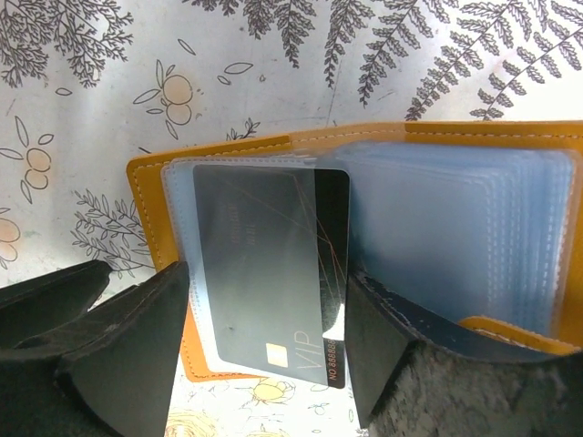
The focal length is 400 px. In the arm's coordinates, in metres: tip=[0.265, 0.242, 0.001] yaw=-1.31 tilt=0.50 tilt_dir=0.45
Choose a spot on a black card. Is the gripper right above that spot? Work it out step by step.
Black card: pixel (272, 209)
Going straight down, the gripper lands at: (262, 271)
Error right in the picture ≈ 0.004 m
Error up in the picture ≈ 0.028 m
Picture right, in the arm's axes = (cos(yaw), sin(yaw)) = (cos(-1.31), sin(-1.31)) = (0.258, -0.966)
Picture up, in the arm's axes = (-sin(yaw), cos(yaw)) = (0.966, 0.258)
Move = error right · picture right + error up · picture up = 0.004 · (0.258, -0.966) + 0.028 · (0.966, 0.258) = (0.028, 0.003) m
Goal = tip + move = (0.265, 0.242) + (0.028, 0.003) = (0.293, 0.245) m
Length of the move = √(0.028² + 0.003²) = 0.028 m
Lined up (within 0.02 m)? 0.028 ≥ 0.02, so no
